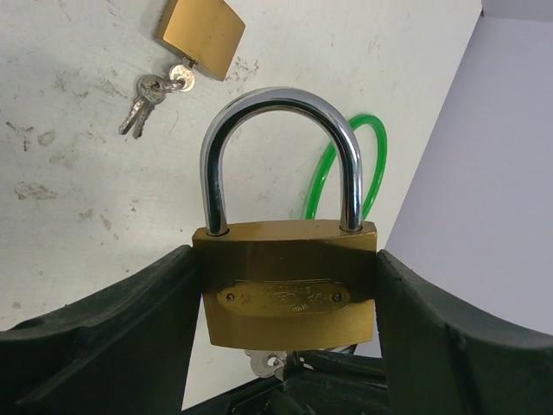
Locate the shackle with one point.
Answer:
(280, 108)

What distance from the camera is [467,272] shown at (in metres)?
0.699

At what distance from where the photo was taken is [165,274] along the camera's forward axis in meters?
0.111

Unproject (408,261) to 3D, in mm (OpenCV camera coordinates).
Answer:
(276, 113, 765)

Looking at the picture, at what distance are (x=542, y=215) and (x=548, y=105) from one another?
0.673ft

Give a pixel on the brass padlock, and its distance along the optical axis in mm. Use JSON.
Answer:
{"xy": [283, 294], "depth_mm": 139}

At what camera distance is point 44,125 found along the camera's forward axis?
0.215 m

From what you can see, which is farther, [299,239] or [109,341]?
[299,239]

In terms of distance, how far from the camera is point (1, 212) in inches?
8.47

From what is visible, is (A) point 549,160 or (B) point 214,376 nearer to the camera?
(B) point 214,376

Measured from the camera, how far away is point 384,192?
63.7 cm

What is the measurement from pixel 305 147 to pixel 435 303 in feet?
1.115

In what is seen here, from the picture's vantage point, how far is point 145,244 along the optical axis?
0.975 feet

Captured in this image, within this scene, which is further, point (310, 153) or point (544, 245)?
point (544, 245)

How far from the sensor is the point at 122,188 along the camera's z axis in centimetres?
26.5

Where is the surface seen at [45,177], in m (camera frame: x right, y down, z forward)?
(-0.135, -0.017, 0.225)

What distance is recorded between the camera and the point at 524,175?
667 millimetres

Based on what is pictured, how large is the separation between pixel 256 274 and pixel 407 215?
2.296 ft

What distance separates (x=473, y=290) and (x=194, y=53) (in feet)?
2.192
